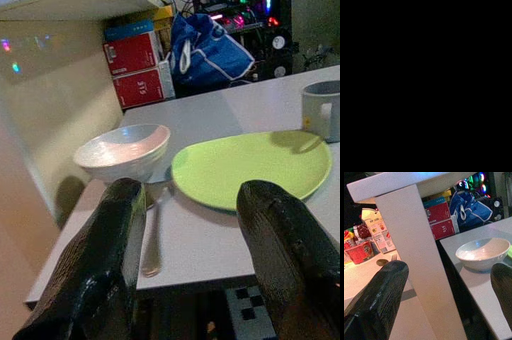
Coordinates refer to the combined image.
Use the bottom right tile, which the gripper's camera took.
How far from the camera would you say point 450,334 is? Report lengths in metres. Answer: I'd say 0.457 m.
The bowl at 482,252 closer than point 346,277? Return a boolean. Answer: true
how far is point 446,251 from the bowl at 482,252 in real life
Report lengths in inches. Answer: My estimate is 9.1 in.
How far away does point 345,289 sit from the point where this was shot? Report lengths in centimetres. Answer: I'd estimate 44.7 cm.
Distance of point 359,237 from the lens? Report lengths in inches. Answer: I'd say 29.3 in.
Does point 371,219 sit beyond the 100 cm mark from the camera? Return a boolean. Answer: false
